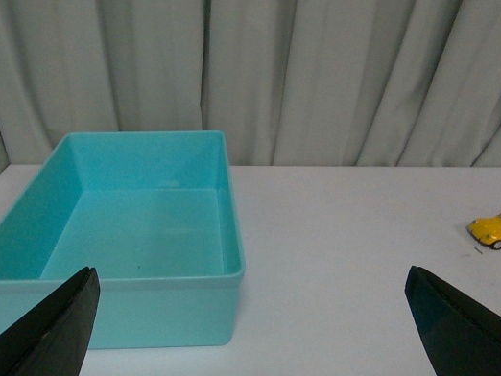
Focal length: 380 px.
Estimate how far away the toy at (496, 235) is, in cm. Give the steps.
True span ≈ 4.3 cm
Opposite edges: (492, 217), (500, 249)
Apparent span = √((500 − 492)² + (249 − 217)²) = 33 px
Depth = focal length × true span / apparent span = 380 × 4.3 / 33 = 49.5 cm
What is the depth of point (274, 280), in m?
0.453
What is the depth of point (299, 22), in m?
0.539
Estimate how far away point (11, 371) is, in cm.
6.4
